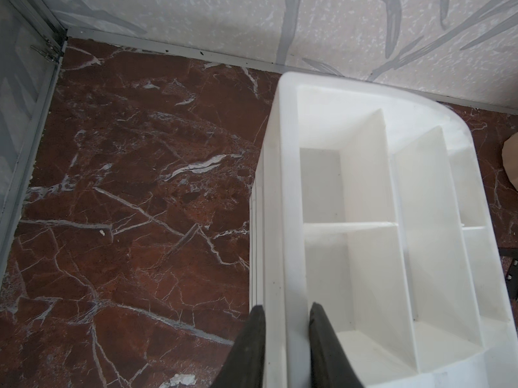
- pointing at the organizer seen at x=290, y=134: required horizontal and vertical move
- Right: 0.2 cm; up: 6.5 cm.
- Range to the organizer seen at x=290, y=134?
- 9.9 cm.
